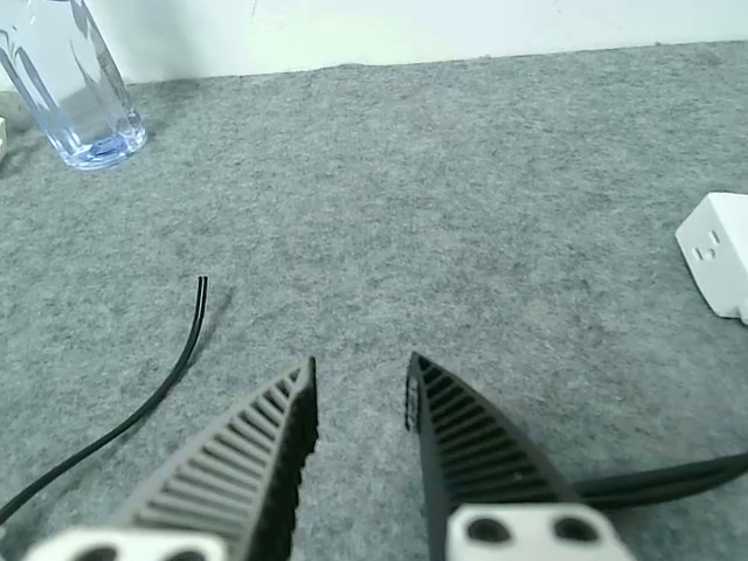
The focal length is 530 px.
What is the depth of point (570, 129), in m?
0.333
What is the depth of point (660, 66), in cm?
37.2
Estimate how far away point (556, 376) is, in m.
0.216
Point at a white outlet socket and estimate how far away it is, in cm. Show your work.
Position in the image: (715, 250)
Edges: (711, 192), (711, 309)
Apparent size = 309 - 192 = 117 px
Actual size ≈ 5.1 cm
Distance = focal length * actual size / apparent size = 530 * 5.1 / 117 = 23.1 cm
